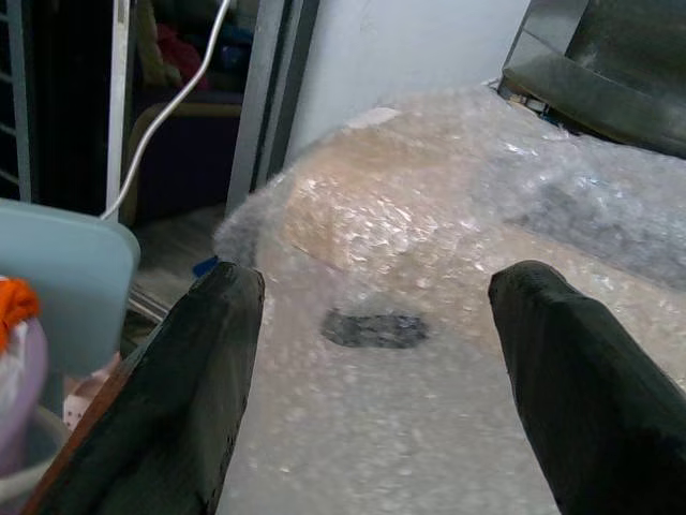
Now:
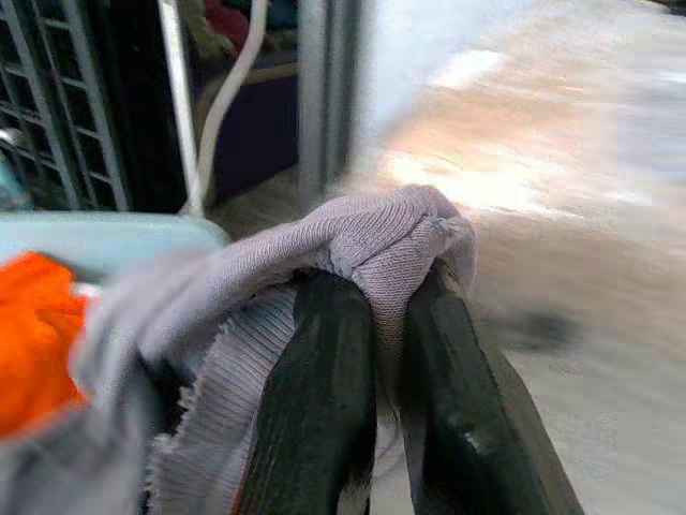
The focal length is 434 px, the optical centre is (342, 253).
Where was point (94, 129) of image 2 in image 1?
[13, 126]
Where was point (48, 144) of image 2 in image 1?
out of view
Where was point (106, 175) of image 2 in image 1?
[17, 175]
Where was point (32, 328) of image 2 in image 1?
out of view
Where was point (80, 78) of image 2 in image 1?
[8, 72]
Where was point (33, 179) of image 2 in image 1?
out of view
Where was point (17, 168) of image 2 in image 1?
out of view
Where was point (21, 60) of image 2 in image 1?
out of view
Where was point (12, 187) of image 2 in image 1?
out of view
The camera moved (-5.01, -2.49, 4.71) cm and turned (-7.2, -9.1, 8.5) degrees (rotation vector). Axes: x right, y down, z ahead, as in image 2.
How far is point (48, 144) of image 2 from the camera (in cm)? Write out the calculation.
Same point in image 1: out of view, so can't triangulate
Estimated depth ≈ 111.7 cm
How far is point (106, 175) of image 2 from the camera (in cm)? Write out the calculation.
Same point in image 1: (17, 175)
Lens distortion: small
Without the rotation = (17, 175) rotated by (7.2, 9.1, -8.5) degrees = (97, 169)
Shift in x = 97 − 106 = -9 px, too small to triangulate
Estimated depth ≈ 112.5 cm
